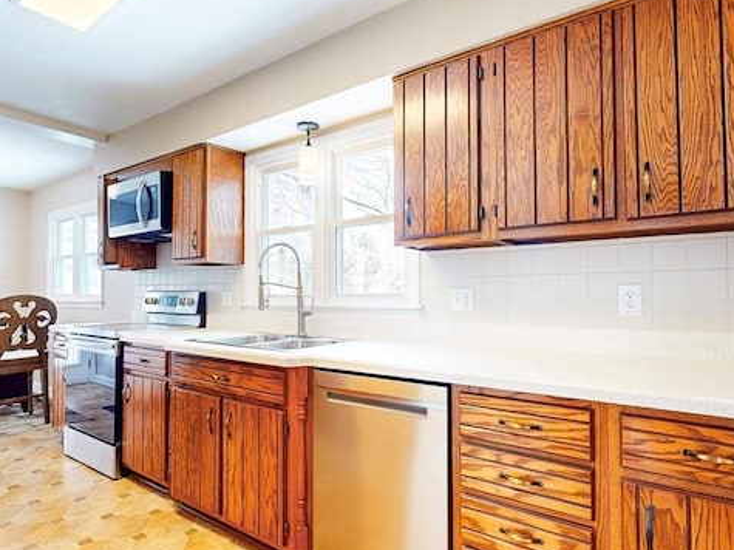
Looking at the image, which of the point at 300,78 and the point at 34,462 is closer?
the point at 300,78

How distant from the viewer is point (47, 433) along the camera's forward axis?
392cm

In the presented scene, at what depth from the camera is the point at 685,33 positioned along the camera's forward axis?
1.46 metres

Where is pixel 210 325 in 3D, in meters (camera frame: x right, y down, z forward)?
(-1.12, 0.36, 3.40)

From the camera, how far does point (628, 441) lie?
48.7 inches

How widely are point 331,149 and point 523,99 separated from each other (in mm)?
1314

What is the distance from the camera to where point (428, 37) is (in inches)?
79.8

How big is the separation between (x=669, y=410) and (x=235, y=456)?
172cm

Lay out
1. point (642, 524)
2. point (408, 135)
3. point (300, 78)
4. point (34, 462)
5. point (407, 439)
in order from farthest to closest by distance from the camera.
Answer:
point (34, 462), point (300, 78), point (408, 135), point (407, 439), point (642, 524)

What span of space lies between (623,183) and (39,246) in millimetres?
6600

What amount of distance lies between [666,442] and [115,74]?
3.22 metres

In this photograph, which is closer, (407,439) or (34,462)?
(407,439)

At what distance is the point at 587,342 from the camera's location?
1.85 meters

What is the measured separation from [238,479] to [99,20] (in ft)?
7.35

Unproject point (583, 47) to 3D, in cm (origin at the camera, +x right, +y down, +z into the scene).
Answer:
(75, -79, 164)

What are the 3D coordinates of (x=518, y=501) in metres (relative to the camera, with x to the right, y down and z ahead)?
(0.46, 0.68, 1.41)

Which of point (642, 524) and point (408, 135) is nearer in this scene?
point (642, 524)

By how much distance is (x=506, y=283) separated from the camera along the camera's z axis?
2.08 meters

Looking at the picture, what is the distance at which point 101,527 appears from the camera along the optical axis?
2332 millimetres

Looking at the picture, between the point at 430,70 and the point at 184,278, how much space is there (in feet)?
8.35

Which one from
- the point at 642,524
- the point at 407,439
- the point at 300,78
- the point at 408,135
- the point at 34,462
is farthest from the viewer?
the point at 34,462

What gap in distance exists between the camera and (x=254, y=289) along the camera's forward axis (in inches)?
127

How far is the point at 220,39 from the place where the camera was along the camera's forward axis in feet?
7.99
